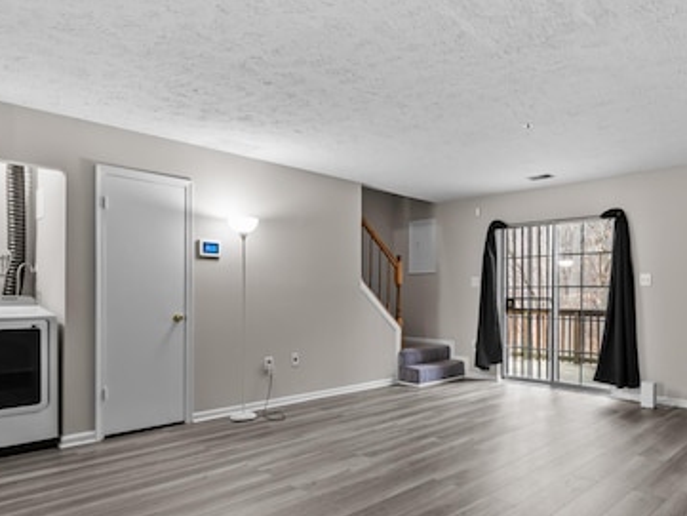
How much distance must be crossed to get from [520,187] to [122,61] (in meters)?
4.63

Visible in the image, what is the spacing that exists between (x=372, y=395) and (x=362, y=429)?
156 centimetres

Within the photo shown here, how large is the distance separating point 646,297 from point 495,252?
2.10m

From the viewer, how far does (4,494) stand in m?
3.27

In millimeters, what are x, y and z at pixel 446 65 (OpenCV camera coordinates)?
(657, -1176, 3116)

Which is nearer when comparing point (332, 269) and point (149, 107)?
point (149, 107)

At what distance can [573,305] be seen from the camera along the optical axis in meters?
5.99

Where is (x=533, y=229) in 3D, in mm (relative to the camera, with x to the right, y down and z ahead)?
(2590, -386, 6460)

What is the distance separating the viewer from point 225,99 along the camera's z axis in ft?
12.9

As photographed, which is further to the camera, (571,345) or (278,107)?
(571,345)

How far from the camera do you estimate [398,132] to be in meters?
4.41

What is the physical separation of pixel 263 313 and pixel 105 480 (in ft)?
7.60

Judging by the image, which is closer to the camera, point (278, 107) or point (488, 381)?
point (278, 107)

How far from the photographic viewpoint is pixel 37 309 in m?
4.41

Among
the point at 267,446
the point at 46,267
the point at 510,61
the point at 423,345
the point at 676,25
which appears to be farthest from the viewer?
the point at 423,345

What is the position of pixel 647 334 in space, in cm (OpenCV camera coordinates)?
(343, 85, 509)

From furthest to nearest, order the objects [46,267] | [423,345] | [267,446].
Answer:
[423,345] → [46,267] → [267,446]

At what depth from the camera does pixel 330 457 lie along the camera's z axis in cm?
361

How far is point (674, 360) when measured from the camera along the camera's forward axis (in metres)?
4.84

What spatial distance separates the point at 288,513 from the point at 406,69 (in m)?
2.70

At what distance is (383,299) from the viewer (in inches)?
304

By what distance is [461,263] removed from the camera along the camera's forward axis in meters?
7.22

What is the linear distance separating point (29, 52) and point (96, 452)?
9.08ft
